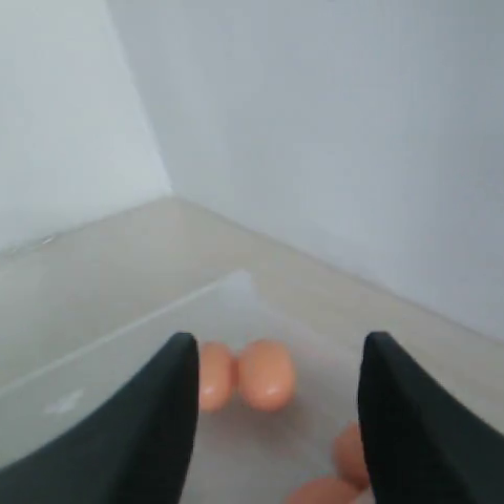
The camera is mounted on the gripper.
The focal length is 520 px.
how much left or right till im lined up with the brown egg located at <267, 373>
(in cm) Answer in a sentence.
=> Measured left/right from the fingertips, the brown egg located at <267, 373> sits 0.8 centimeters left.
Does the hand have to go higher or lower in its camera image to point at the brown egg located at <267, 373>? Answer in a sentence.
=> In this camera frame, the fingers aim at the brown egg located at <267, 373> once they move down.
would 51 centimeters of forward travel leave the gripper short of the brown egg located at <267, 373>
(Y/N)
=> N.
